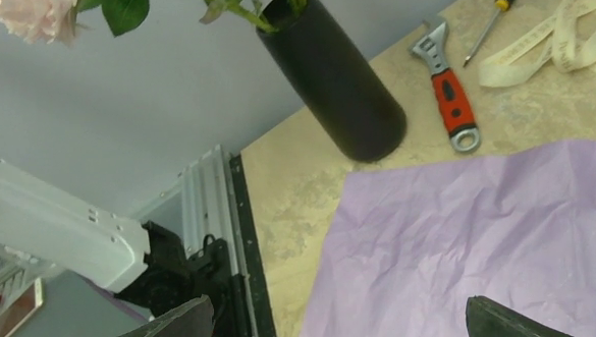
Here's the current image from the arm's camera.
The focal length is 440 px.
**What depth does the camera see the spot at pixel (x=351, y=5) at, in cm?**
65.3 cm.

**does the spot at pixel (x=261, y=241) sit closer to the lens than the spot at pixel (x=374, y=238) does
Reply YES or NO.**
NO.

**Say which is more distant from the camera: the spot at pixel (x=102, y=3) or the spot at pixel (x=65, y=147).**
The spot at pixel (x=65, y=147).

**Is the spot at pixel (x=88, y=73) at less than 93 cm from the camera? Reply YES or NO.**
YES.

